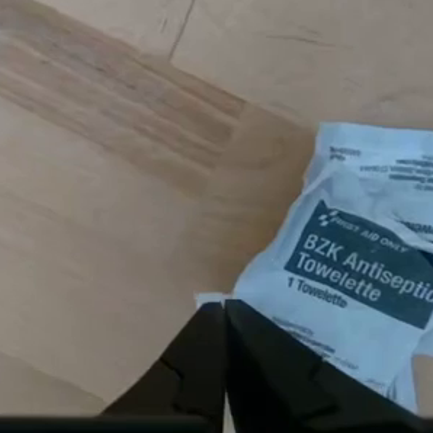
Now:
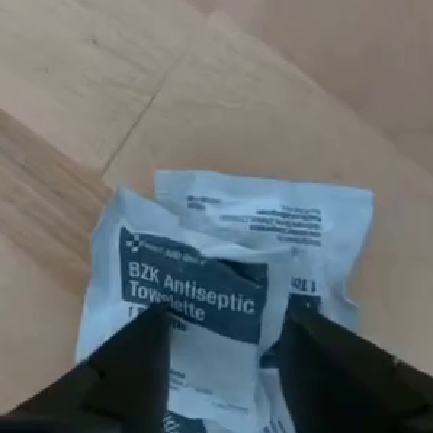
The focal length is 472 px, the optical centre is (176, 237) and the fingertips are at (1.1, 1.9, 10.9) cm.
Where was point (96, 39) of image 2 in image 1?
out of view
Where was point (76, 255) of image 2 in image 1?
[160, 144]
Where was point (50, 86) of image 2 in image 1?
out of view
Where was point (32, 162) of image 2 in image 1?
[103, 61]
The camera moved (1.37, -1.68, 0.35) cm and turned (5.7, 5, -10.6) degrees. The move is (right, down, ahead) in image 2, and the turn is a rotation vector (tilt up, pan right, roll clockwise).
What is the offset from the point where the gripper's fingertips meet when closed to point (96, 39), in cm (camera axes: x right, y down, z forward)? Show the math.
Same point in image 1: out of view, so can't triangulate
Depth by eye ≈ 10.7 cm
Right of the camera = (x − centre x) × depth / focal length = (96 − 176) × 10.7 / 472 = -1.8 cm
Down from the camera = (y − centre y) × depth / focal length = (39 − 237) × 10.7 / 472 = -4.5 cm
Offset = (right, down, depth) − fingertips = (-1.8, -4.5, 10.7) − (1.1, 1.9, 10.9) = (-2.9, -6.4, -0.2) cm
If I closed now, would that point be between the fingertips? no
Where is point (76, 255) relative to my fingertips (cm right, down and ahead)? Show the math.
Same point in image 1: (160, 144)
Lens distortion: small
Without the rotation = (160, 144) rotated by (-5.7, -5, 10.6) degrees = (132, 186)
Disparity in y = 186 − 255 = -69 px
Pixels from centre = 186 − 237 = -51 px
Depth = (focal length × move down − pixels from centre × move ahead) / disparity = (472 × (-1.68) − (-51) × 0.35) / (-69) = (-792.96 − (-17.85)) / (-69) = -775.11 / (-69) = 11.2 cm
Right of the camera = (x − centre x) × depth / focal length = (76 − 176) × 11.2 / 472 = -2.4 cm
Down from the camera = (y − centre y) × depth / focal length = (255 − 237) × 11.2 / 472 = 0.4 cm
Offset = (right, down, depth) − fingertips = (-2.4, 0.4, 11.2) − (1.1, 1.9, 10.9) = (-3.5, -1.5, 0.3) cm
If I closed now, would that point be between the fingertips? maybe
